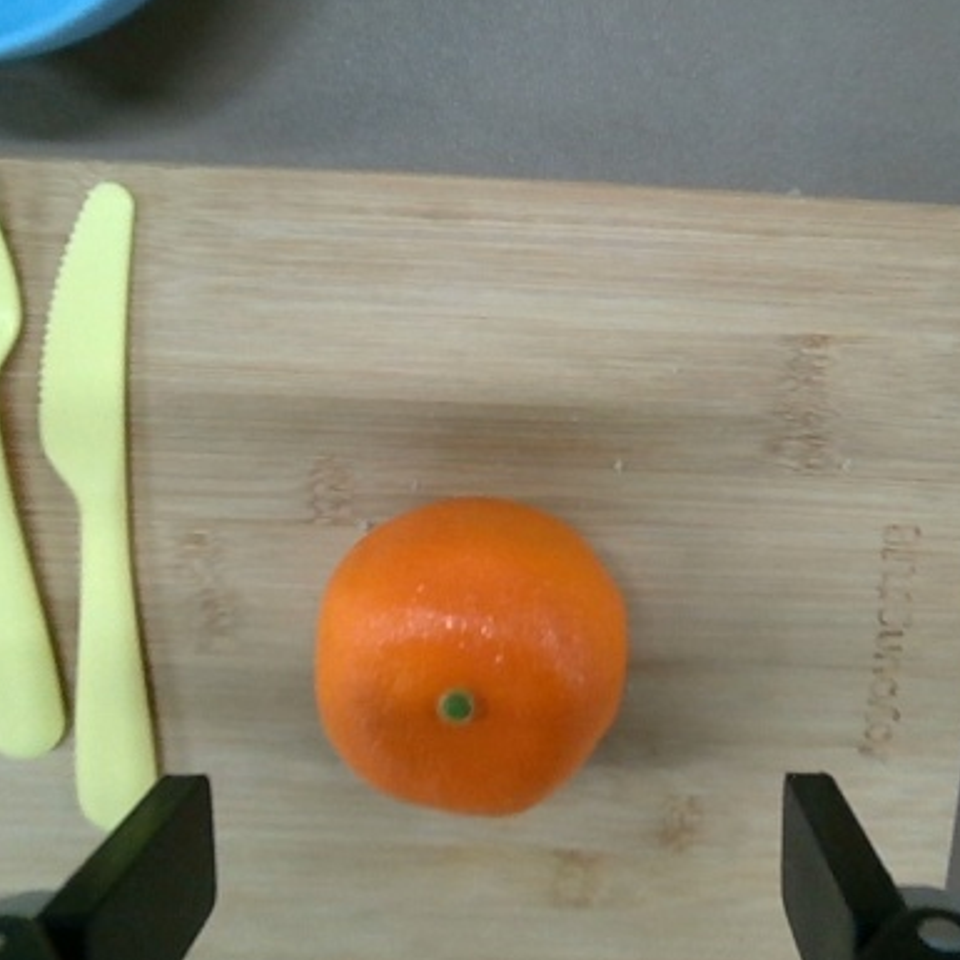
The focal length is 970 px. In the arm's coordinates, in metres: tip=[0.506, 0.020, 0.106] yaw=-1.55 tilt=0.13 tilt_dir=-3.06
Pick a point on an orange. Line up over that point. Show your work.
Orange: at (470, 657)
Going straight down, the gripper lands at: (511, 682)
Error right in the image ≈ -0.009 m
Error up in the image ≈ 0.005 m
Image right, in the arm's axes = (cos(yaw), sin(yaw)) = (cos(-1.55), sin(-1.55)) = (0.021, -1.000)
Image up, in the arm's axes = (-sin(yaw), cos(yaw)) = (1.000, 0.021)
Move = error right * image right + error up * image up = -0.009 * (0.021, -1.000) + 0.005 * (1.000, 0.021) = (0.005, 0.009) m
Goal = tip + move = (0.506, 0.020) + (0.005, 0.009) = (0.511, 0.029) m
Length of the move = sqrt(0.005^2 + 0.009^2) = 0.010 m
Lined up to begin with (within 0.02 m)? 0.010 < 0.02, so yes
